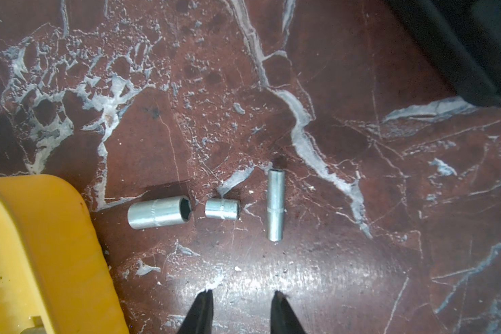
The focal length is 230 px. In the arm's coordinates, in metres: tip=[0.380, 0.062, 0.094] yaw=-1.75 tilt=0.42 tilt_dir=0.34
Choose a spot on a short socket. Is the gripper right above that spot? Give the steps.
Short socket: at (220, 208)
Where the gripper would land: (263, 232)
Offset right in the picture ≈ -0.030 m
Offset up in the picture ≈ 0.019 m
Picture right, in the arm's axes = (cos(yaw), sin(yaw)) = (cos(-1.75), sin(-1.75)) = (-0.178, -0.984)
Picture up, in the arm's axes = (-sin(yaw), cos(yaw)) = (0.984, -0.178)
Move = offset right * picture right + offset up * picture up = -0.030 * (-0.178, -0.984) + 0.019 * (0.984, -0.178) = (0.024, 0.026) m
Target = tip + move = (0.380, 0.062) + (0.024, 0.026) = (0.404, 0.088) m
Length of the move = sqrt(0.024^2 + 0.026^2) = 0.035 m
Lined up (within 0.02 m)? 0.035 >= 0.02, so no
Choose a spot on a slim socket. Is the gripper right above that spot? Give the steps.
Slim socket: at (277, 174)
Where the gripper would land: (263, 232)
Offset right in the picture ≈ 0.010 m
Offset up in the picture ≈ 0.044 m
Picture right, in the arm's axes = (cos(yaw), sin(yaw)) = (cos(-1.75), sin(-1.75)) = (-0.178, -0.984)
Picture up, in the arm's axes = (-sin(yaw), cos(yaw)) = (0.984, -0.178)
Move = offset right * picture right + offset up * picture up = 0.010 * (-0.178, -0.984) + 0.044 * (0.984, -0.178) = (0.042, -0.018) m
Target = tip + move = (0.380, 0.062) + (0.042, -0.018) = (0.422, 0.044) m
Length of the move = sqrt(0.042^2 + (-0.018)^2) = 0.046 m
Lined up (within 0.02 m)? 0.046 >= 0.02, so no
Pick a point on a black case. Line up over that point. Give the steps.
Black case: at (486, 23)
Where the gripper would land: (263, 232)
Offset right in the picture ≈ 0.090 m
Offset up in the picture ≈ 0.104 m
Picture right, in the arm's axes = (cos(yaw), sin(yaw)) = (cos(-1.75), sin(-1.75)) = (-0.178, -0.984)
Picture up, in the arm's axes = (-sin(yaw), cos(yaw)) = (0.984, -0.178)
Move = offset right * picture right + offset up * picture up = 0.090 * (-0.178, -0.984) + 0.104 * (0.984, -0.178) = (0.086, -0.107) m
Target = tip + move = (0.380, 0.062) + (0.086, -0.107) = (0.466, -0.045) m
Length of the move = sqrt(0.086^2 + (-0.107)^2) = 0.137 m
Lined up before the move (within 0.02 m)? 0.137 >= 0.02, so no
